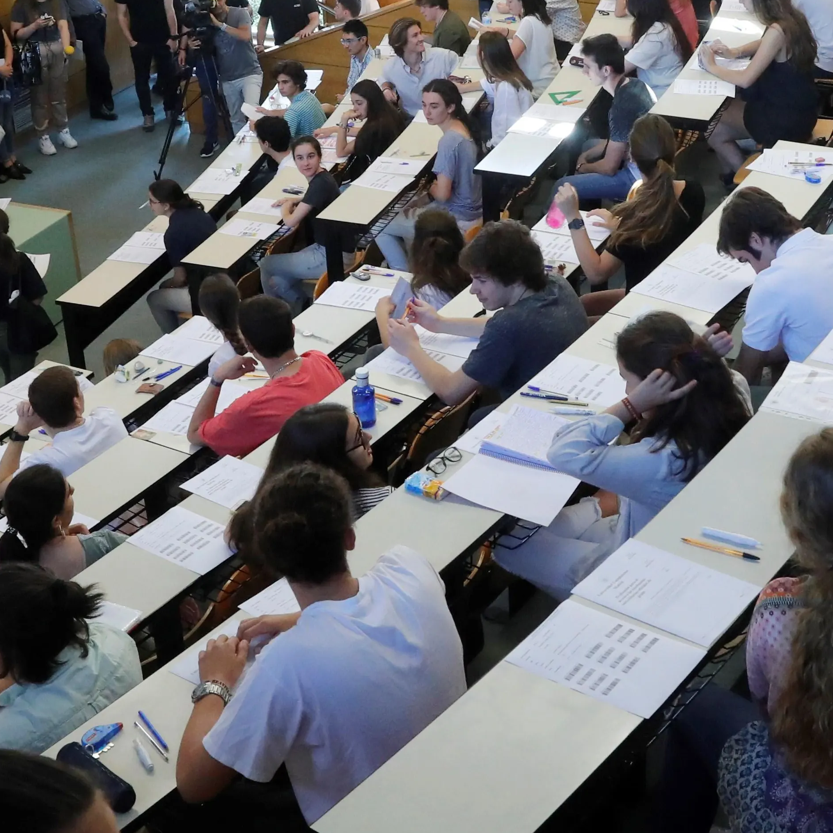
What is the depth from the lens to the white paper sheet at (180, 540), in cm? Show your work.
Edges: (152, 521), (229, 557)
True size across the line of sight ≈ 24.3 cm
Size in pixels = √((229 − 152)² + (557 − 521)²) = 85 px
Focal length ≈ 1540 px
Depth = focal length × true size / size in pixels = 1540 × 24.3 / 85 = 440.3 cm
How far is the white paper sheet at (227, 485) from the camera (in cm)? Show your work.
Edges: (196, 474), (253, 497)
True size across the line of sight ≈ 18.7 cm
Size in pixels = √((253 − 196)² + (497 − 474)²) = 61 px
Depth = focal length × true size / size in pixels = 1540 × 18.7 / 61 = 472.1 cm
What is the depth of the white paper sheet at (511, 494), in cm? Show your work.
Edges: (458, 468), (566, 502)
True size across the line of sight ≈ 28.9 cm
Size in pixels = √((566 − 458)² + (502 − 468)²) = 113 px
Depth = focal length × true size / size in pixels = 1540 × 28.9 / 113 = 393.9 cm
